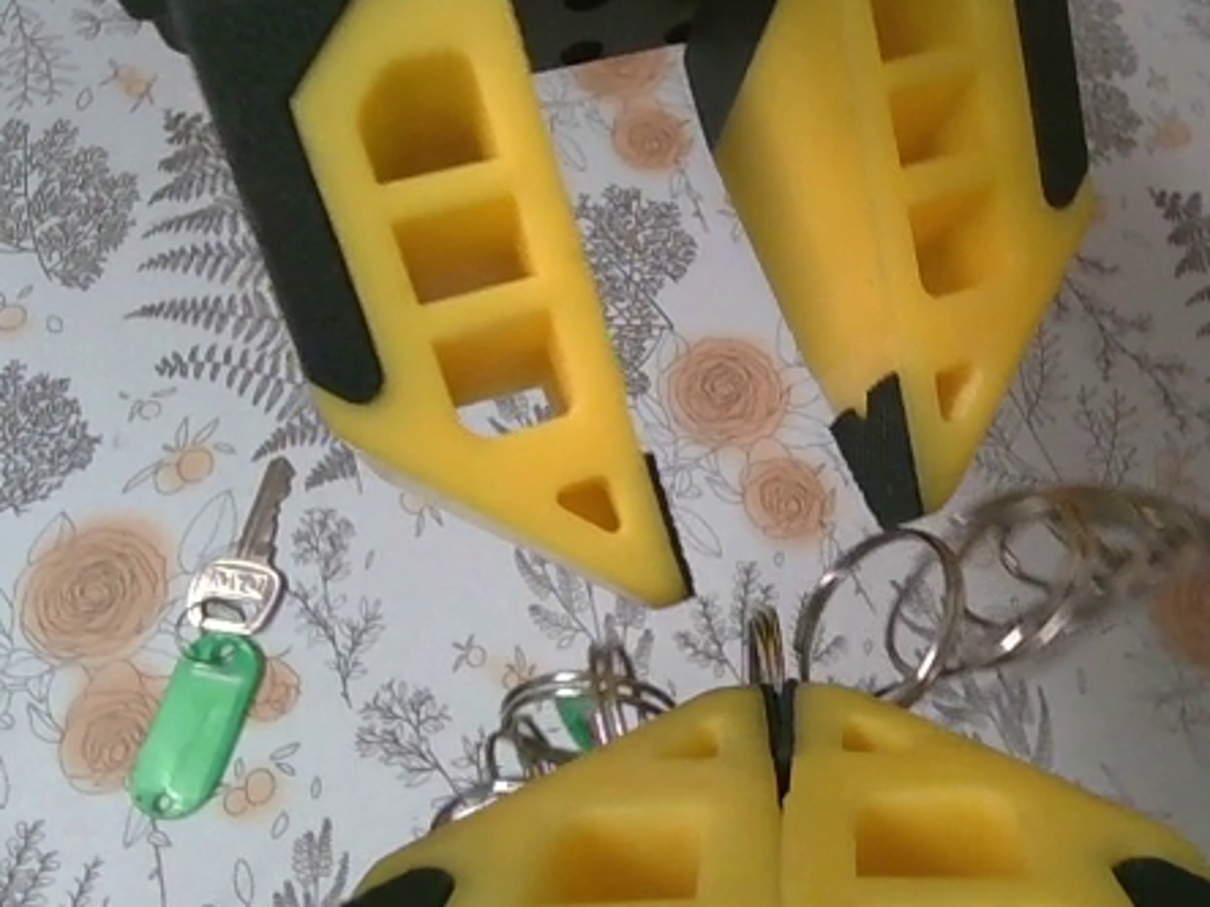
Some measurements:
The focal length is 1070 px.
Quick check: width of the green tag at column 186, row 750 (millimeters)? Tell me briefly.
roughly 22 mm
